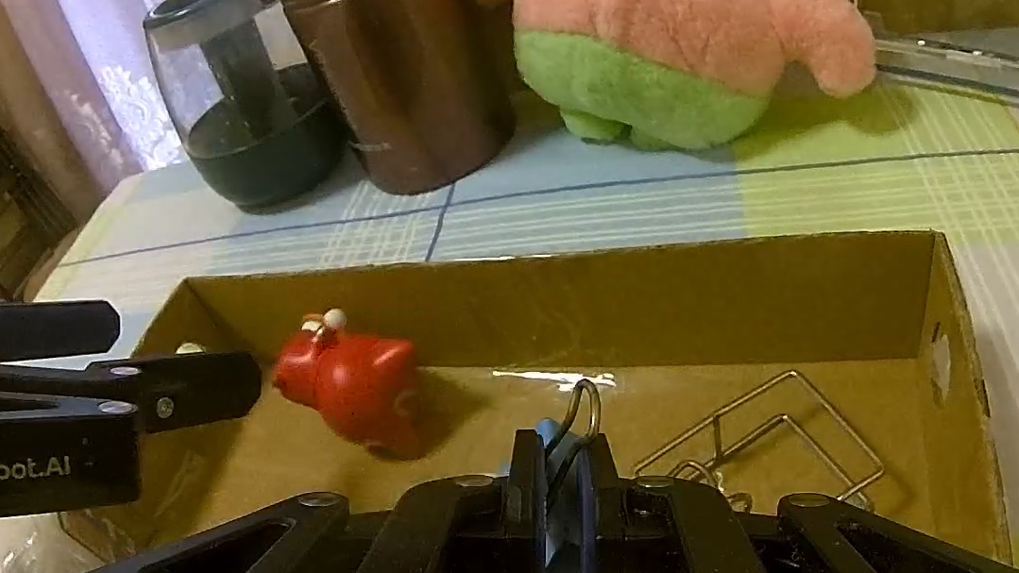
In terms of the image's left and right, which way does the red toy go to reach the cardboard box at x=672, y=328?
right
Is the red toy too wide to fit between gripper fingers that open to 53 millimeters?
no
